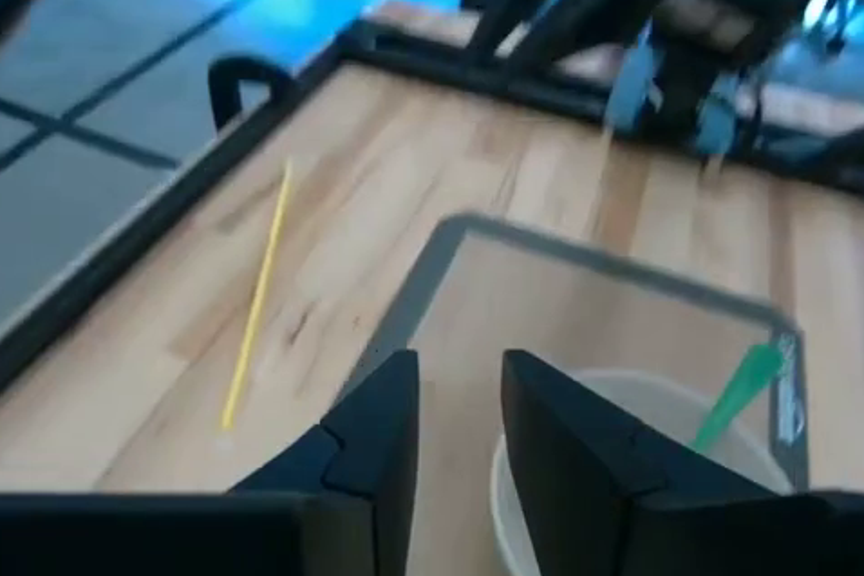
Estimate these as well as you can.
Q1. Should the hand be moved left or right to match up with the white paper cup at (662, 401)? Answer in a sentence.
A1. With the gripper as reference, the white paper cup at (662, 401) sits to the right.

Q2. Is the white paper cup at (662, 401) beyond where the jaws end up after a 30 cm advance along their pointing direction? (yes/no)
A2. No

